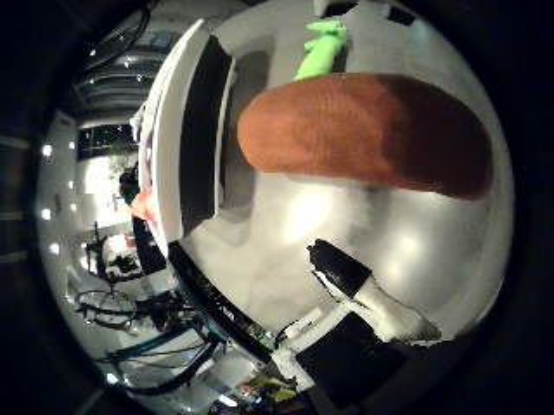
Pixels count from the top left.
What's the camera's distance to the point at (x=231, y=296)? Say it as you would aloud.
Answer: twelve inches
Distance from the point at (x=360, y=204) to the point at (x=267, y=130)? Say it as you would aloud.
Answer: four inches
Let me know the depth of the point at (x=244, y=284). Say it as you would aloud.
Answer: ten inches
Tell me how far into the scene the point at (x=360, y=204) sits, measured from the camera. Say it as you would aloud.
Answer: five inches
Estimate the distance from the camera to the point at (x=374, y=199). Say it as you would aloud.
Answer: four inches
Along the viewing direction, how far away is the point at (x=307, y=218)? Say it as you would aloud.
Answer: six inches
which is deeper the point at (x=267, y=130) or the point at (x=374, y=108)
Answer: the point at (x=267, y=130)
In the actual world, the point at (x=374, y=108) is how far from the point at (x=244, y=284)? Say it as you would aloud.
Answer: twelve inches
